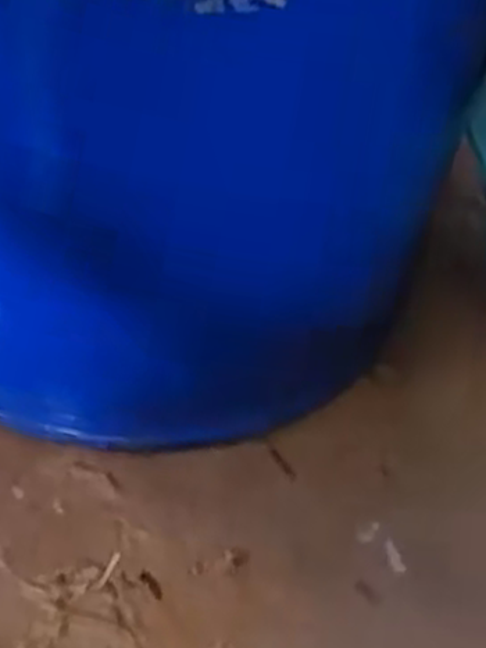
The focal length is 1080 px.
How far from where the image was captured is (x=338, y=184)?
792 mm

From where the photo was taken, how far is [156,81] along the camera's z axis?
67.7 centimetres

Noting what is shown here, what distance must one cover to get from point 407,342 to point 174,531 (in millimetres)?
284

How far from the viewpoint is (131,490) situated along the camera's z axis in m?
0.933

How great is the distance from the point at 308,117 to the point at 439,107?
151mm

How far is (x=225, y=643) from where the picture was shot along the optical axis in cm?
85.2

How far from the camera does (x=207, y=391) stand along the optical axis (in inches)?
34.82

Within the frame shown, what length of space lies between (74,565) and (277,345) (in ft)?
0.807

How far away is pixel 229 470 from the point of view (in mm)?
948

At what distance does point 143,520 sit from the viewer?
913mm

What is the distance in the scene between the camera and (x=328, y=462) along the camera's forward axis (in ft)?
3.179

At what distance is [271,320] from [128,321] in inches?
4.51

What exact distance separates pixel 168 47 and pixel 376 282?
330mm

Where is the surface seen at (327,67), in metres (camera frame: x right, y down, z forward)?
(0.053, -0.164, 0.695)

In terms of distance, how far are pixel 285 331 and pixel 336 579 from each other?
0.684 feet

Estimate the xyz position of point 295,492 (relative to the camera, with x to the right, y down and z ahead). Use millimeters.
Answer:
(44, 146, 947)

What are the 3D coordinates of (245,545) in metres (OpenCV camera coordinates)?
(0.001, 0.185, 0.909)

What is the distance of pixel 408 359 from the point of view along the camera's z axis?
1020mm
